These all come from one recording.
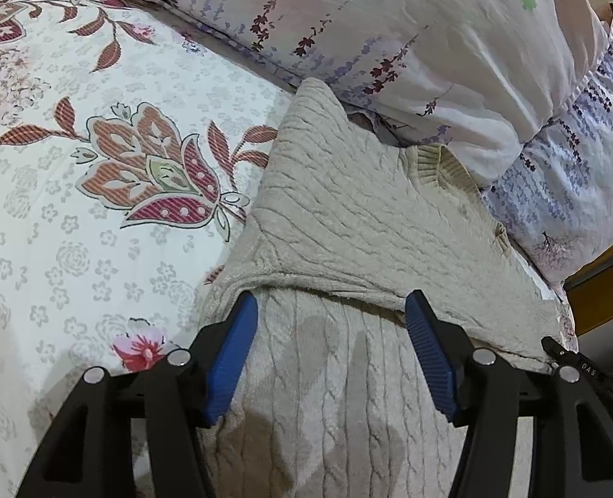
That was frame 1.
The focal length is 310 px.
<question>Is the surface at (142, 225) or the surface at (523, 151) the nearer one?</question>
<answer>The surface at (142, 225)</answer>
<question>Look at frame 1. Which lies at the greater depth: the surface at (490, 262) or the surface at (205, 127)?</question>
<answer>The surface at (490, 262)</answer>
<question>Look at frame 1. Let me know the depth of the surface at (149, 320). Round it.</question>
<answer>10 centimetres</answer>
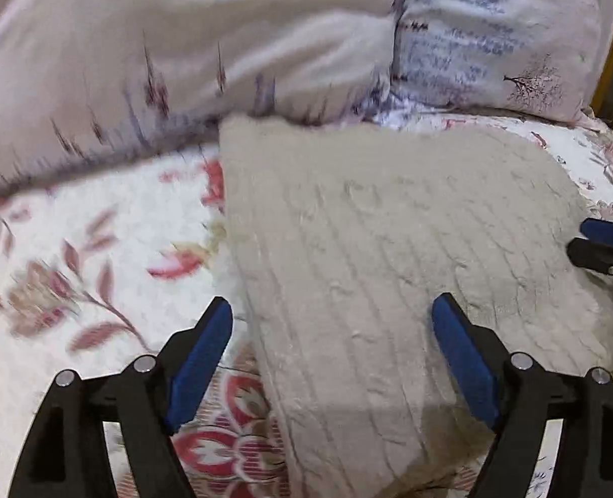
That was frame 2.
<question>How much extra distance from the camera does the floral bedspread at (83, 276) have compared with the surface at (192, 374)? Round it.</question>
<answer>10 centimetres</answer>
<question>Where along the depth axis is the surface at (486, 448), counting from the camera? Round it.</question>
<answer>8 centimetres</answer>
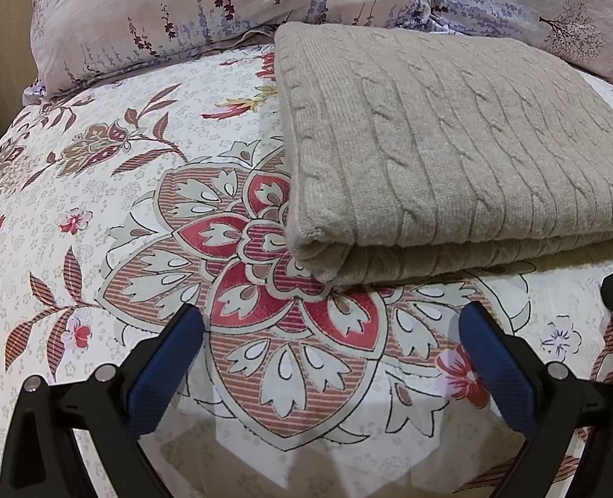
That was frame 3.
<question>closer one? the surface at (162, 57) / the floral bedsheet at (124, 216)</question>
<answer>The floral bedsheet at (124, 216)</answer>
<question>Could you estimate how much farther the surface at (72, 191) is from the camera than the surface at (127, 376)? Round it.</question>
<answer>10 centimetres</answer>
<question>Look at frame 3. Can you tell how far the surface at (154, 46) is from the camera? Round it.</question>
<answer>25 centimetres</answer>
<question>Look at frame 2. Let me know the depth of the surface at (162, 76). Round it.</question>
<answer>20 centimetres</answer>
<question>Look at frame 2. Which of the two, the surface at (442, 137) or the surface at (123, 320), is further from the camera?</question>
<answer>The surface at (442, 137)</answer>
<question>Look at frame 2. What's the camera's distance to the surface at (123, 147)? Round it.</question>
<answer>24 centimetres</answer>
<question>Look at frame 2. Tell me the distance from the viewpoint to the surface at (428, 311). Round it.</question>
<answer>11 centimetres</answer>
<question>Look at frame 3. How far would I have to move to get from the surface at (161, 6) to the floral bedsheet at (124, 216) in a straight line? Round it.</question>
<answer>23 centimetres</answer>
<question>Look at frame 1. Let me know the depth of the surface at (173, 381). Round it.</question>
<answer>7 centimetres</answer>
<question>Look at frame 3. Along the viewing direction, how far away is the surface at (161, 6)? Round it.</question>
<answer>21 centimetres</answer>
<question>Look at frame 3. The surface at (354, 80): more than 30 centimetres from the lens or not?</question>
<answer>No</answer>
